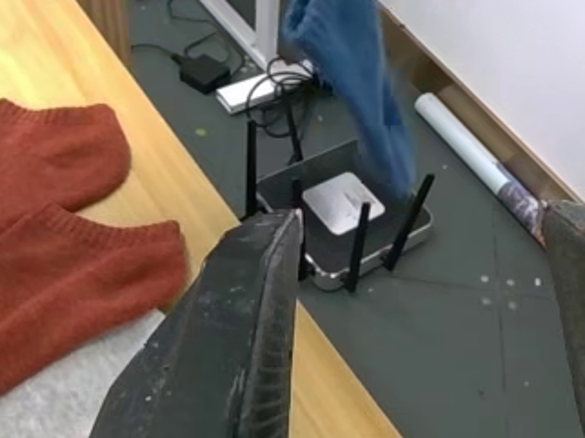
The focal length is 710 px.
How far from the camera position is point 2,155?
406 millimetres

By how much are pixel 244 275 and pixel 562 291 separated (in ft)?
0.150

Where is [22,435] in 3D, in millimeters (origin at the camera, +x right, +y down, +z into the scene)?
(-109, 87, 308)

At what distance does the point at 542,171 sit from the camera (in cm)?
120.0

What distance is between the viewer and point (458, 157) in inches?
51.87

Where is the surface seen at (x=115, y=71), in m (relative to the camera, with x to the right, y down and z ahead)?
(-0.116, -0.098, 0.473)

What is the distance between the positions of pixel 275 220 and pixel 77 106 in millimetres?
387

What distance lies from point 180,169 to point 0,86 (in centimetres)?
14.1

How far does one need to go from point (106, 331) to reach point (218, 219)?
8.7 centimetres

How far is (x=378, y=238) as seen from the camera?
113.9 cm

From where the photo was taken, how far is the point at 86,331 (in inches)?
13.18

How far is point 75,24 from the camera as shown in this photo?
50.9 cm

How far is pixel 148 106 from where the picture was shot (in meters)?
0.449

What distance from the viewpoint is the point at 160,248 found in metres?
0.364

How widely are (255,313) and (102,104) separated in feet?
1.251

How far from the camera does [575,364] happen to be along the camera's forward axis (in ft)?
0.295

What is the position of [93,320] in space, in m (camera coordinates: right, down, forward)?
(-0.089, 0.045, 0.337)
